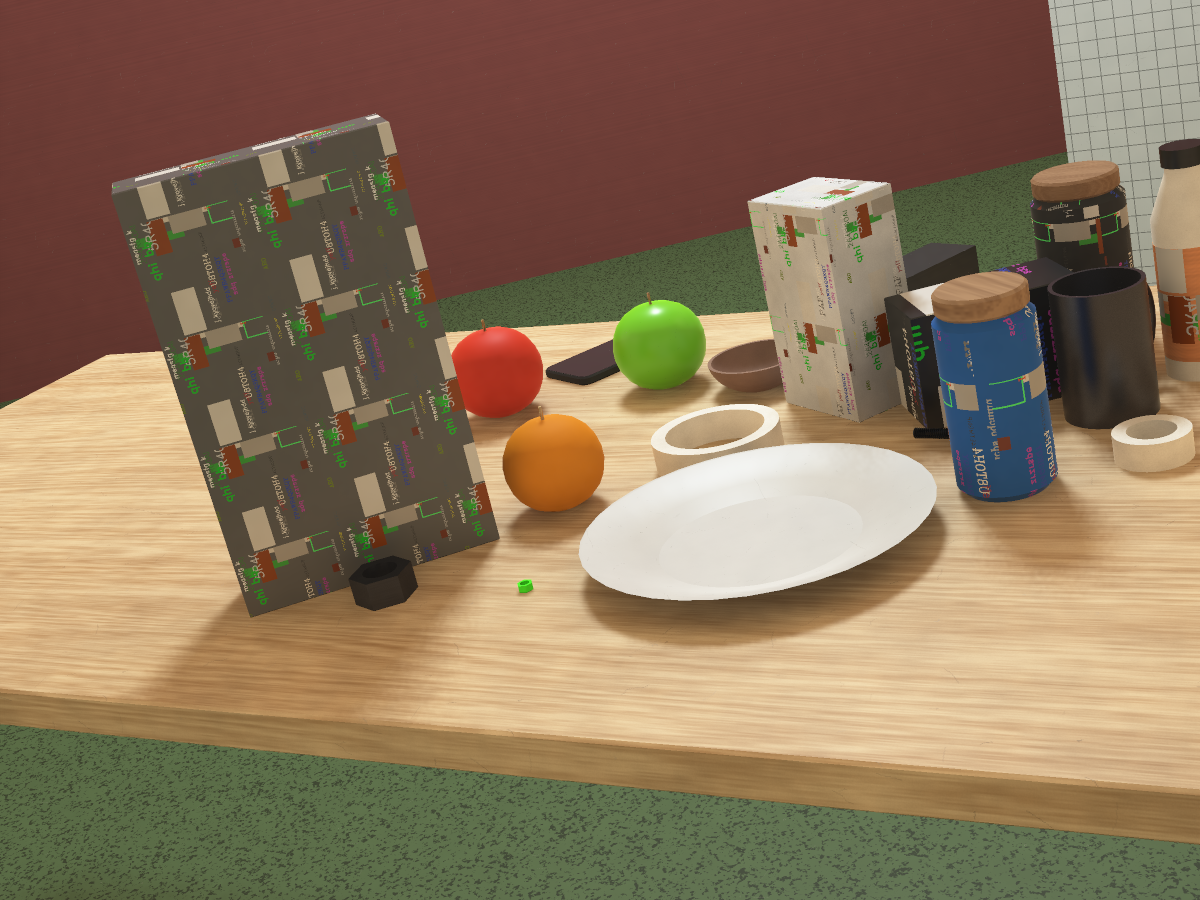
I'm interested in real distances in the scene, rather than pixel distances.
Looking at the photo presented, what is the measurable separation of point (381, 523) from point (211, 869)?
1.040 meters

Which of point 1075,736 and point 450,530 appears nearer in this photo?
point 1075,736

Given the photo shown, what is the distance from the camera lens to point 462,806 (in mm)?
2040

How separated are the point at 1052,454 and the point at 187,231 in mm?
577

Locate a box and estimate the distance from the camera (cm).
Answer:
[832, 292], 121.4 cm

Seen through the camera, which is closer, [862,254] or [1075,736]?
[1075,736]

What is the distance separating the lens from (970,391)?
40.62 inches

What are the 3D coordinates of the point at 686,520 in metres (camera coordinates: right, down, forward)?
(0.060, 0.049, 1.133)

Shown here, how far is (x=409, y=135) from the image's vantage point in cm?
438.9

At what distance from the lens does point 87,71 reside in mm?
4280

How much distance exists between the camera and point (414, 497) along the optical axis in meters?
1.163

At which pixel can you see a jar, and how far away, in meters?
(994,386), 1.024 meters

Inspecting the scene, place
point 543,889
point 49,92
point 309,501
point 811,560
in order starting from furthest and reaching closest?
point 49,92 → point 543,889 → point 309,501 → point 811,560

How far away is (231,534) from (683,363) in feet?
1.421

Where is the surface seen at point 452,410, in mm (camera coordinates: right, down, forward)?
(-103, -28, 1153)

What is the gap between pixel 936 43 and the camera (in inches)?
173.21

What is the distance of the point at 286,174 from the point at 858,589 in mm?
456

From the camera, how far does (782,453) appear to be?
1170 millimetres

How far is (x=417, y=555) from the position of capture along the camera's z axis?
1.176m
